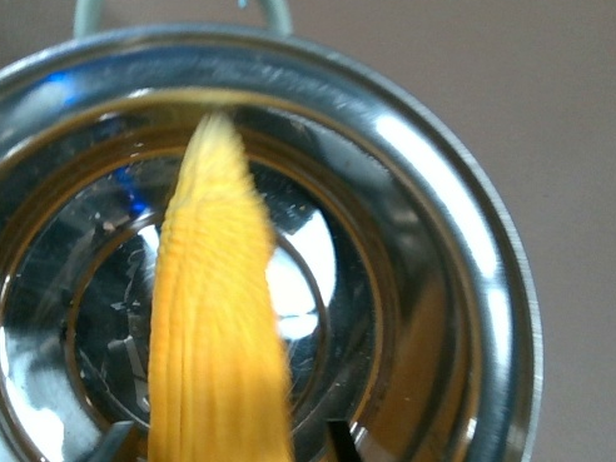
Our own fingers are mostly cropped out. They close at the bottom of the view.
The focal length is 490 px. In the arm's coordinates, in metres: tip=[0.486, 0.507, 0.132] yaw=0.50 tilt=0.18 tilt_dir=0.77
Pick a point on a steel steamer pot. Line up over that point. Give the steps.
Steel steamer pot: pixel (11, 218)
Where the gripper would land: (231, 440)
Offset right in the image ~ -0.080 m
Offset up in the image ~ 0.077 m
Image right, in the arm's axes = (cos(yaw), sin(yaw)) = (cos(0.50), sin(0.50)) = (0.878, 0.479)
Image up, in the arm's axes = (-sin(yaw), cos(yaw)) = (-0.479, 0.878)
Move = offset right * image right + offset up * image up = -0.080 * (0.878, 0.479) + 0.077 * (-0.479, 0.878) = (-0.107, 0.029) m
Goal = tip + move = (0.486, 0.507) + (-0.107, 0.029) = (0.379, 0.536) m
Length of the move = sqrt((-0.107)**2 + 0.029**2) = 0.111 m
Already lined up (within 0.02 m)? 0.111 >= 0.02, so no
